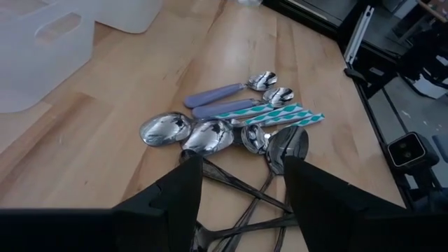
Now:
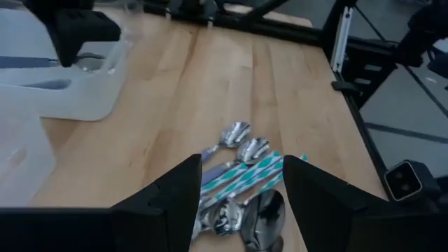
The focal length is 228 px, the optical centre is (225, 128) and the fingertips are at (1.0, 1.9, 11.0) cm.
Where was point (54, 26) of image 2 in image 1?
out of view
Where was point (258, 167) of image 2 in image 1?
[283, 110]
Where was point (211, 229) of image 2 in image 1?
[241, 143]
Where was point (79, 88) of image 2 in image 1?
out of view
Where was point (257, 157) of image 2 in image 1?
[285, 100]
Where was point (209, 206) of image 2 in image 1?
[240, 127]
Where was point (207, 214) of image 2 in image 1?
[238, 131]
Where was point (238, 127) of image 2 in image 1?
[267, 75]
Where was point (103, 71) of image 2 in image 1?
out of view
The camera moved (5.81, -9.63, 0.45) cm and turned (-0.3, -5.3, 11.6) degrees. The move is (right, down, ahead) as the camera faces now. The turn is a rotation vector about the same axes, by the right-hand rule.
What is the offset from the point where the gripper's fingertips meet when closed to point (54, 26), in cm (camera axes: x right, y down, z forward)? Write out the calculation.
Same point in image 1: out of view, so can't triangulate
Depth ≈ 22.9 cm
Right of the camera ≈ -17.5 cm
Down from the camera ≈ -10.4 cm
From the fingertips = (right, down, depth) - fingertips = (-17.5, -10.4, 22.9) - (1.0, 1.9, 11.0) = (-18.5, -12.3, 11.9) cm
Would the fingertips close on that exact spot? no
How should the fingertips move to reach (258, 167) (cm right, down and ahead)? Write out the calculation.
Same point in image 1: (283, 110)
Lens distortion: small
Without the rotation = (283, 110) rotated by (0.3, 5.3, -11.6) degrees = (301, 95)
Shift in y = 95 - 167 = -72 px
Pixels from centre = 95 - 128 = -33 px
Depth = (focal length × move down - pixels from centre × move ahead) / shift = (228 × (-9.63) - (-33) × 0.45) / (-72) = (-2195.64 - (-14.85)) / (-72) = -2180.79 / (-72) = 30.3 cm
Right of the camera = (x - centre x) × depth / focal length = (258 - 225) × 30.3 / 228 = 4.4 cm
Down from the camera = (y - centre y) × depth / focal length = (167 - 128) × 30.3 / 228 = 5.2 cm
From the fingertips = (right, down, depth) - fingertips = (4.4, 5.2, 30.3) - (1.0, 1.9, 11.0) = (3.4, 3.3, 19.3) cm
Would the fingertips close on that exact spot? no
